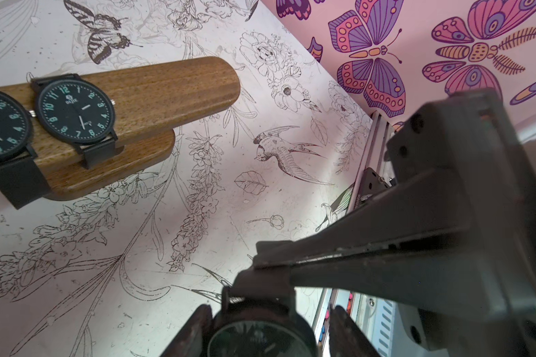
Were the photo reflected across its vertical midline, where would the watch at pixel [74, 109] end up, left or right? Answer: right
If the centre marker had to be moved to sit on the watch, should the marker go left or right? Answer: left
